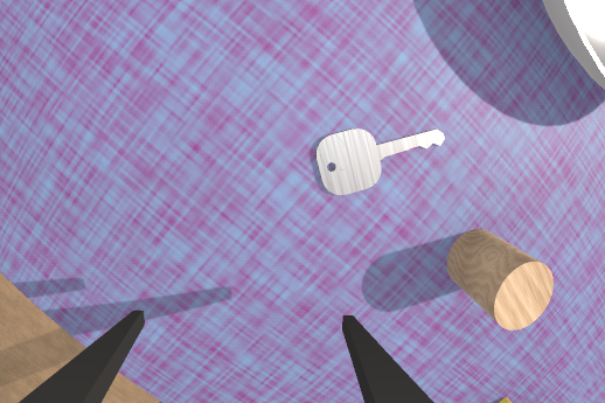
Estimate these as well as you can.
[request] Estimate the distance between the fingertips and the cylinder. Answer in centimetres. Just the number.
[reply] 10
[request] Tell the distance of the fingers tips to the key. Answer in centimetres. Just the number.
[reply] 9
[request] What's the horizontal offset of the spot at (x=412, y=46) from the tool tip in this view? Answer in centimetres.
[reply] 8 to the right
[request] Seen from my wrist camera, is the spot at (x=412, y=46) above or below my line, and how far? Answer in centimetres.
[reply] 11 up
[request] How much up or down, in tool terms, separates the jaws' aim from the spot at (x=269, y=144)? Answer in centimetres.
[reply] 6 up
